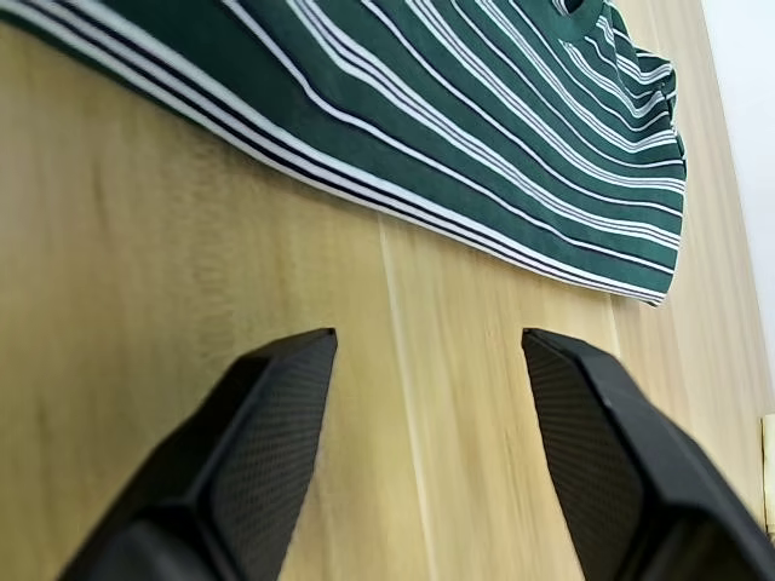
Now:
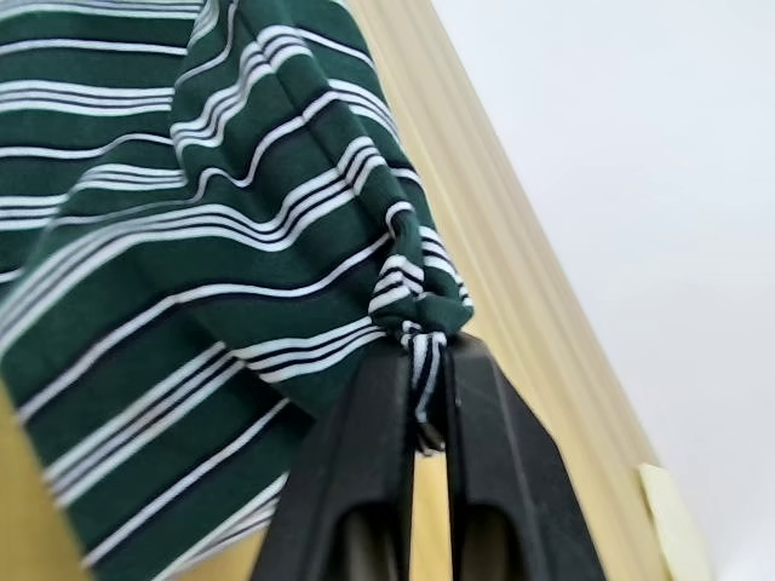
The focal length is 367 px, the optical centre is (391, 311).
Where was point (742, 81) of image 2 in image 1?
out of view
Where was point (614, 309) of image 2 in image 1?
out of view
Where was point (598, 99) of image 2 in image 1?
out of view
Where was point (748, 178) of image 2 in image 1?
out of view
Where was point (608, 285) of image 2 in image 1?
out of view
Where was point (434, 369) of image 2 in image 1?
moved
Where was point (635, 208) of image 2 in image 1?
out of view
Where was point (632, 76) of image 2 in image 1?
out of view
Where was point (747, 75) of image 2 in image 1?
out of view
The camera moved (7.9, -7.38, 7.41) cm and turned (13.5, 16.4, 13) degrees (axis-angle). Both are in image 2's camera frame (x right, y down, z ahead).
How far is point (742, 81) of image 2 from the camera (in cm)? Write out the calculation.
Match in image 1: out of view, so can't triangulate
Estimated depth ≈ 48.1 cm
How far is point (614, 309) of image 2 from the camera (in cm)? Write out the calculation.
Match in image 1: out of view, so can't triangulate
Estimated depth ≈ 59.6 cm
